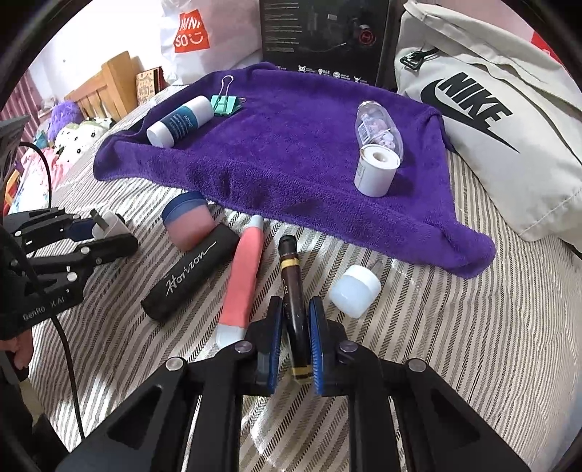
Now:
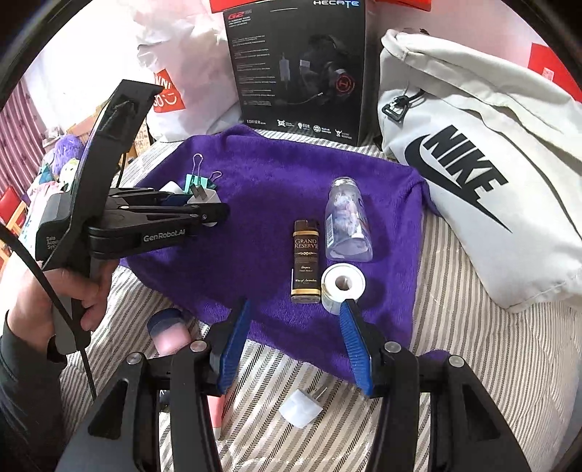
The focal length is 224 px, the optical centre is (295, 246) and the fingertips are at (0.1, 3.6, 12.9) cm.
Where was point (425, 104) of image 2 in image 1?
[439, 59]
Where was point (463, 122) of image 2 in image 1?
[472, 72]
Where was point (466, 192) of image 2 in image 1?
[477, 122]
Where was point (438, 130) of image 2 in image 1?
[451, 75]
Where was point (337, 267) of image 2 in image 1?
[372, 146]
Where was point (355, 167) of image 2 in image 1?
[377, 100]
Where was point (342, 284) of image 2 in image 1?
[378, 157]
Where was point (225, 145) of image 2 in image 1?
[251, 77]
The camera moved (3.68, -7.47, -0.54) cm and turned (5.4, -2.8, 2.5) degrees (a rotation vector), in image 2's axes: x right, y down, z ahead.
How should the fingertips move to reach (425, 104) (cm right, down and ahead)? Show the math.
Same point in image 1: (439, 59)
Lens distortion: too large to triangulate
Depth by eye ≈ 18.1 cm
Right of the camera ≈ 14.6 cm
Down from the camera ≈ -16.0 cm
From the fingertips = (right, down, depth) - fingertips = (14.6, -16.0, 18.1) - (0.1, 3.6, 12.9) = (14.5, -19.6, 5.2) cm
Would the fingertips close on that exact spot? no
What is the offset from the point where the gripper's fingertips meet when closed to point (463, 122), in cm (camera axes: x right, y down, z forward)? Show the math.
Same point in image 1: (472, 72)
Lens distortion: too large to triangulate
Depth by eye ≈ 14.2 cm
Right of the camera ≈ 16.0 cm
Down from the camera ≈ -11.8 cm
From the fingertips = (right, down, depth) - fingertips = (16.0, -11.8, 14.2) - (0.1, 3.6, 12.9) = (15.9, -15.4, 1.3) cm
Would the fingertips close on that exact spot? no
